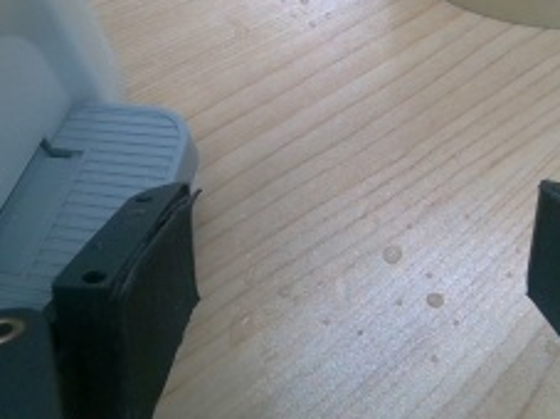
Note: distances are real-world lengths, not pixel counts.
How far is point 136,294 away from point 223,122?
112 millimetres

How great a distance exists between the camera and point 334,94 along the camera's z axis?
0.180 meters

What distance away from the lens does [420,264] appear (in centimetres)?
14.5

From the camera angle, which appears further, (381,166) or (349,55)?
(349,55)

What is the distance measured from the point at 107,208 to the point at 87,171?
0.025 m

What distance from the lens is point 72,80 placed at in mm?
144

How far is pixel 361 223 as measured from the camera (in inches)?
6.05

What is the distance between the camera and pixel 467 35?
187 mm

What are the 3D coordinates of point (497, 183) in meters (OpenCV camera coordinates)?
(0.064, -0.008, 0.155)

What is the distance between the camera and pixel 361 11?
0.200m

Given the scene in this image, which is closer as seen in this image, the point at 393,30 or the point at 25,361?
the point at 25,361

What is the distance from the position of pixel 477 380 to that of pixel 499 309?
20 mm

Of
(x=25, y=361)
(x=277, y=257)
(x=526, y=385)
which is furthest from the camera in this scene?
(x=277, y=257)

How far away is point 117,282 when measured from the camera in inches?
2.84

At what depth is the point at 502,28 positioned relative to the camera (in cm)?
18.7

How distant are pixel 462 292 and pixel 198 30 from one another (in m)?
0.136

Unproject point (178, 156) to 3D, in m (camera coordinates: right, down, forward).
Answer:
(-0.025, -0.013, 0.134)
